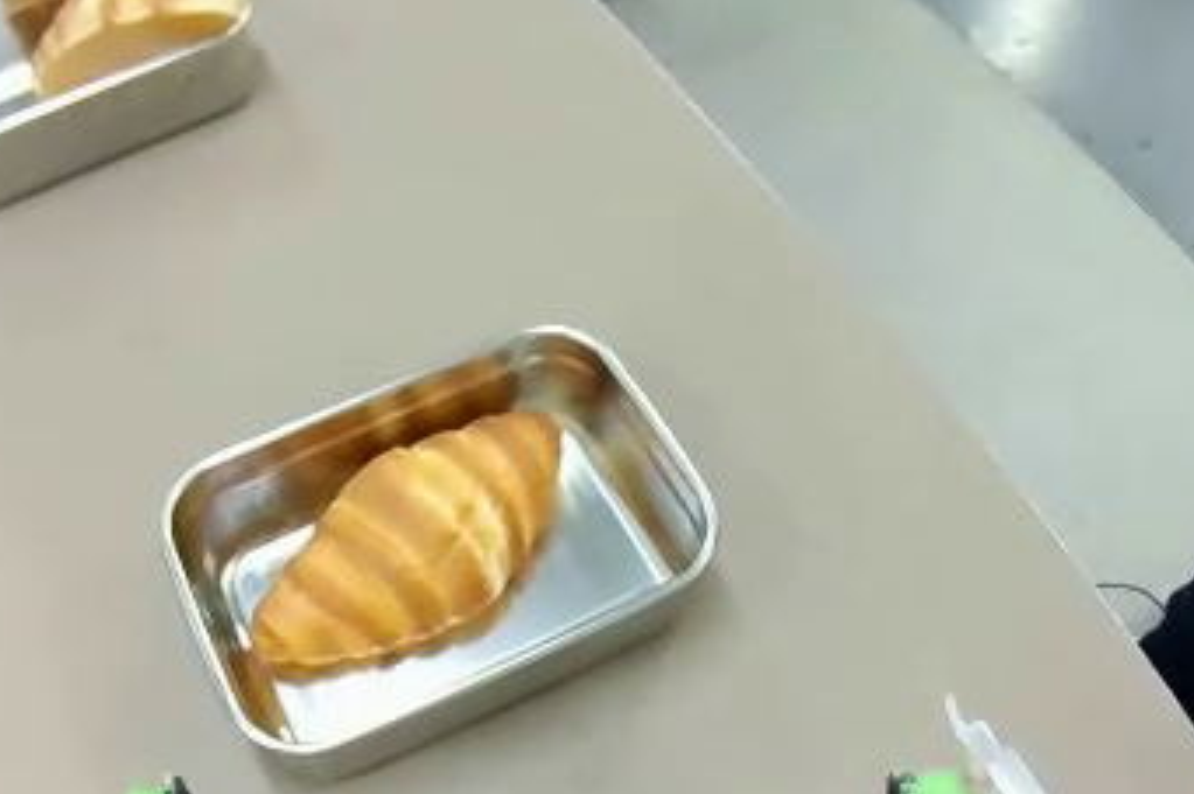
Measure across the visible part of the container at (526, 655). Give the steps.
Actual span ≈ 12.6 cm
Edges: (382, 394), (508, 702)
Apparent span = √((508 - 382)² + (702 - 394)²) = 333 px
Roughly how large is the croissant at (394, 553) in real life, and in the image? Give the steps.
Actual span ≈ 13.2 cm
Edges: (252, 625), (559, 472)
Apparent span = √((559 - 252)² + (625 - 472)²) = 343 px
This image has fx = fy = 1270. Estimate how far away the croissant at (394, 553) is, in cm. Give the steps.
Distance = focal length · actual span / apparent span = 1270 · 13.2 / 343 = 48.9 cm
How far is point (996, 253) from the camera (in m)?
1.761
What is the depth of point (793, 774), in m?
0.440
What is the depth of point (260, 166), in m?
0.639
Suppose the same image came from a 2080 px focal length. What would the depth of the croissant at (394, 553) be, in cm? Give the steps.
Distance = focal length · actual span / apparent span = 2080 · 13.2 / 343 = 80.0 cm
